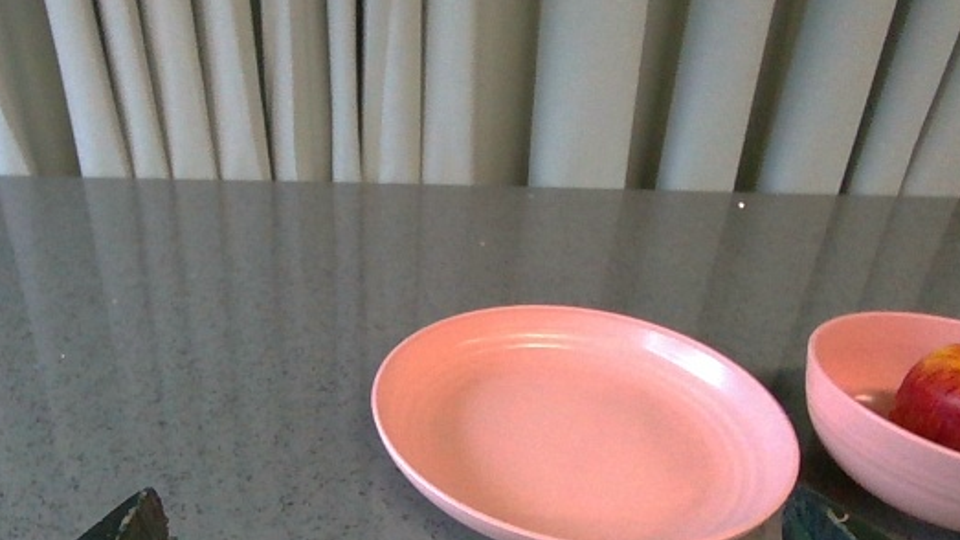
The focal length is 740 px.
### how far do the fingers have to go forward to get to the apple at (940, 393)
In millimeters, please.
Around 183 mm to go.

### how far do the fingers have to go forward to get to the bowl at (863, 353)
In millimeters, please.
Around 243 mm to go.

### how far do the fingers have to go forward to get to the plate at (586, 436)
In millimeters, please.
Around 216 mm to go.

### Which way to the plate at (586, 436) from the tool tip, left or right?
Should be right.

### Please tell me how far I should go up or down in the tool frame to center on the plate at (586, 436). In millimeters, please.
It's 152 mm down.

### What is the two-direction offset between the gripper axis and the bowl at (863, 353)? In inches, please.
In the gripper frame, pointing the fingers straight at the bowl at (863, 353) calls for a shift of 9.1 in to the right and 4.8 in down.

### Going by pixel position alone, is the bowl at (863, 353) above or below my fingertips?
The bowl at (863, 353) appears above the fingertips in the photo.

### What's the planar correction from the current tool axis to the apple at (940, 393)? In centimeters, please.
Move the gripper 22.6 cm to the right and 10.5 cm down.

